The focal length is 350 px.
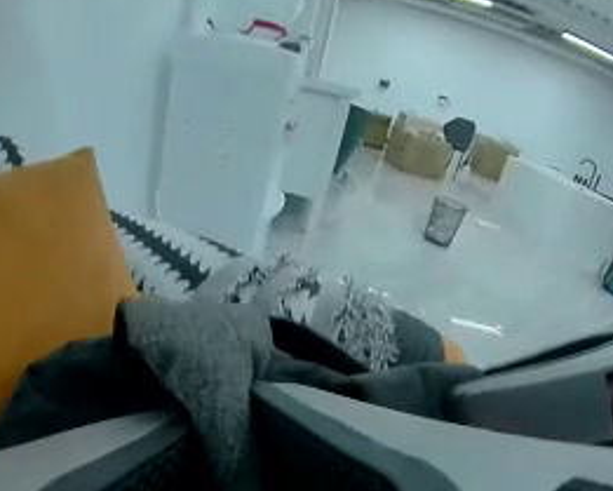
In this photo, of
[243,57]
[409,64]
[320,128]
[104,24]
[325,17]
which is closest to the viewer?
[104,24]

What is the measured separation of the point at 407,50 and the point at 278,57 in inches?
255.78

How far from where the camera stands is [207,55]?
68.8 cm

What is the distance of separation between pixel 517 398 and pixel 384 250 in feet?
8.000

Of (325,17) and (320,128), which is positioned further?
(325,17)

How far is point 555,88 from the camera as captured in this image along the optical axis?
19.212 feet

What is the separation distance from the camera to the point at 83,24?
44.4 centimetres

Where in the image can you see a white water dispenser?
(233, 146)

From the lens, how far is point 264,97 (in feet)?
2.366

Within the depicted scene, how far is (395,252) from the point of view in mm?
2544

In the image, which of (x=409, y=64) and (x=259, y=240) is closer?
(x=259, y=240)

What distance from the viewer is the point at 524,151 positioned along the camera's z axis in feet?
21.031

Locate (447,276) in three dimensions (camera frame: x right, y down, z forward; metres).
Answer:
(0.988, 0.220, 2.483)

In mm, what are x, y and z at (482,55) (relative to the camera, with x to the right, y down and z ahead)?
(3369, -3397, 5864)

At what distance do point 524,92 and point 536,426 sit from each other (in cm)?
770.5

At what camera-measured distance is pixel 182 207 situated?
859 millimetres

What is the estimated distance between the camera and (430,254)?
269.8cm

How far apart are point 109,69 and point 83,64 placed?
3.07 inches
